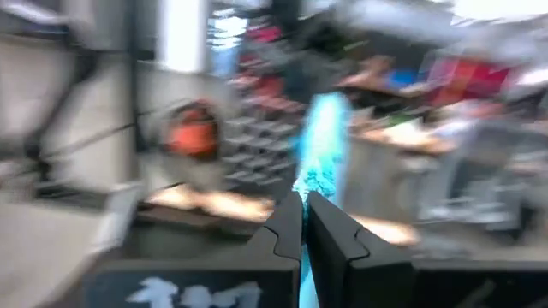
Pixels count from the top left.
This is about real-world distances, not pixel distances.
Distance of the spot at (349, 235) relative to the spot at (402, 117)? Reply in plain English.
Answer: About 2.91 meters.
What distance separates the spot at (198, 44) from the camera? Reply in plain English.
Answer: I'd estimate 4.34 meters.
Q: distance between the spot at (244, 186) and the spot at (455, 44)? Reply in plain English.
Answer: Best guess: 3.19 meters.
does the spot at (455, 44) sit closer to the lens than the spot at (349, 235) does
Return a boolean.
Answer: false
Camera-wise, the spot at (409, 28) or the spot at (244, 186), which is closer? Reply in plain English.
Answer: The spot at (244, 186).
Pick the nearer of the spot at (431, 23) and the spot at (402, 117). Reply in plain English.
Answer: The spot at (402, 117) is closest.
